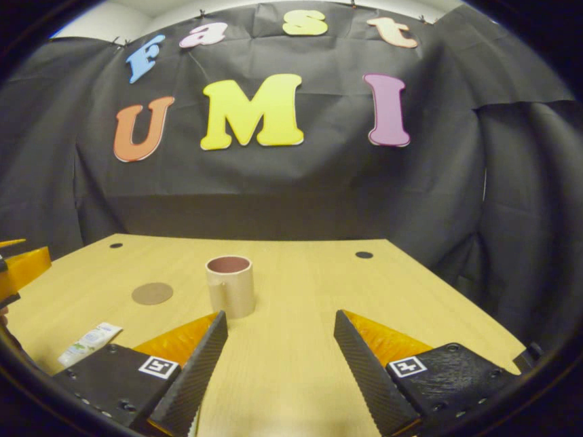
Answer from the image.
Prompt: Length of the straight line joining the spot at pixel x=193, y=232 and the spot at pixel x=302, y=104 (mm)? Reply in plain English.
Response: I get 634 mm.

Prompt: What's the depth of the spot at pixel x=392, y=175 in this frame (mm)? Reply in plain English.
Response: 673 mm or so.

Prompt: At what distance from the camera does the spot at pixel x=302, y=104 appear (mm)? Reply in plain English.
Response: The depth is 636 mm.

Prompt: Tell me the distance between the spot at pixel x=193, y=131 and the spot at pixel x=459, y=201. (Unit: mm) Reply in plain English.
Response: Roughly 1041 mm in a straight line.

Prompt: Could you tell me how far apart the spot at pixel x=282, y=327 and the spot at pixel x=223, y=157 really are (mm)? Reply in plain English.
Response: 601 mm or so.

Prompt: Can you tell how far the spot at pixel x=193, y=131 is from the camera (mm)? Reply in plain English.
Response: Close to 658 mm.

